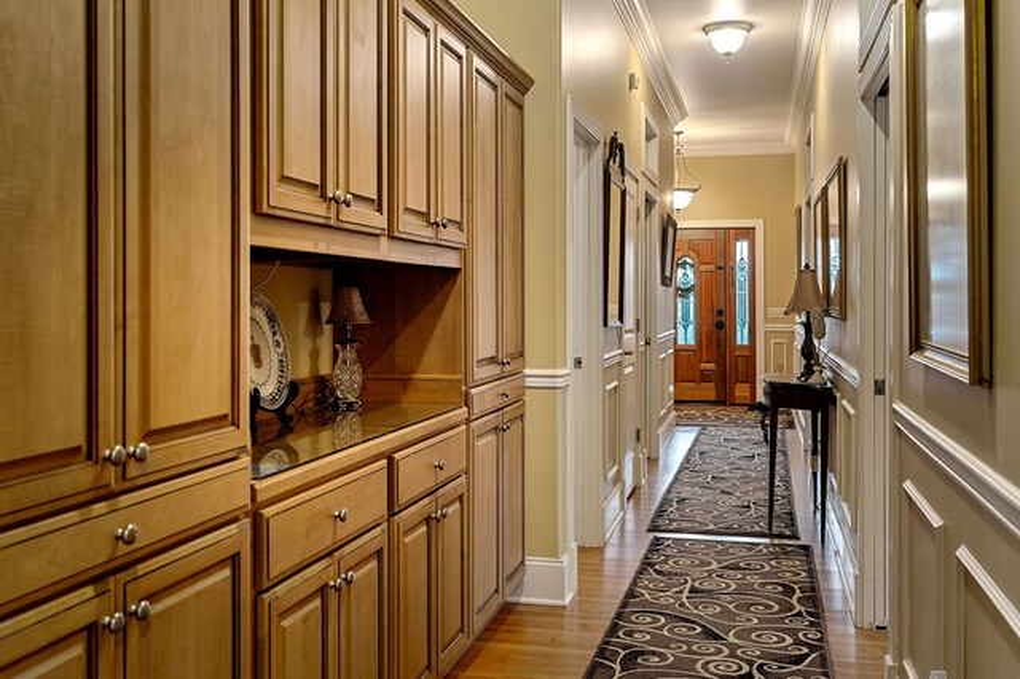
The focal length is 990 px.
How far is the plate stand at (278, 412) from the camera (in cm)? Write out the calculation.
Opposite edges: (253, 387), (253, 445)
Real span: about 15.9 cm
Span in pixels = 445 - 387 = 58 px
Depth = focal length * real span / span in pixels = 990 * 15.9 / 58 = 271.4 cm
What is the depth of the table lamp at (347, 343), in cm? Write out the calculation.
Opposite edges: (348, 285), (348, 412)
Real span: about 39.1 cm
Span in pixels = 412 - 285 = 127 px
Depth = focal length * real span / span in pixels = 990 * 39.1 / 127 = 304.8 cm
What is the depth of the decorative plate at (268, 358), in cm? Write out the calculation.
Opposite edges: (264, 295), (269, 410)
Real span: about 31.7 cm
Span in pixels = sqrt((269 - 264)^2 + (410 - 295)^2) = 115 px
Depth = focal length * real span / span in pixels = 990 * 31.7 / 115 = 272.9 cm
